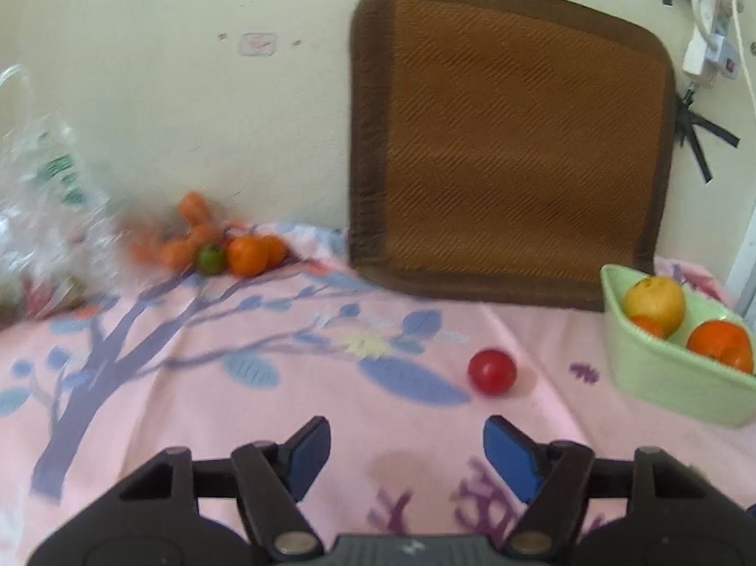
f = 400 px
Q: Which sits closer to the camera, the yellow fruit or the red tomato, in this frame?
A: the red tomato
Q: For this image, determine the depth of the pale green basket. Give it in cm.
A: 23 cm
Q: Please work out how wide the red tomato is. Give it in cm.
A: 3 cm
Q: Roughly how far is the brown woven mat at (510, 152) from the pale green basket at (670, 376) in the actual scene? Give it in cm.
A: 27 cm
Q: Camera distance of the brown woven mat? Give it in cm.
A: 37 cm
